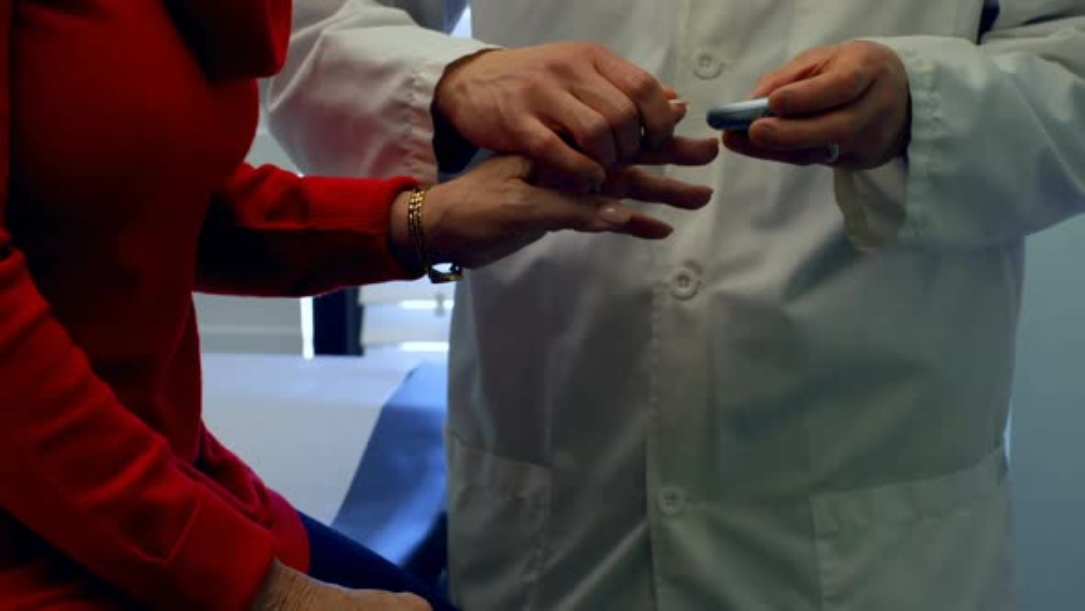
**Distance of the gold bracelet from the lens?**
1.055 metres

